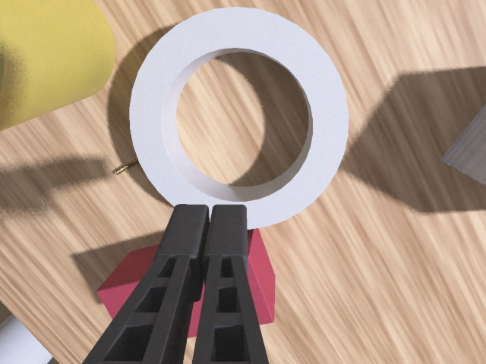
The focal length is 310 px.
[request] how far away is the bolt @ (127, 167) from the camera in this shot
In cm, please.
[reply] Close to 18.6 cm.
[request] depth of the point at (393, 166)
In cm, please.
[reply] About 17.2 cm.
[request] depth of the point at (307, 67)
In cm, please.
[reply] Roughly 13.9 cm.
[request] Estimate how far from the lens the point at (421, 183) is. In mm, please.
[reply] Around 173 mm.
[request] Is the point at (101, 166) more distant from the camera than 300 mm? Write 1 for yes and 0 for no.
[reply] 0
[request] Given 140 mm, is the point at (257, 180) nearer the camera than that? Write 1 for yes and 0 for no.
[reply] 0
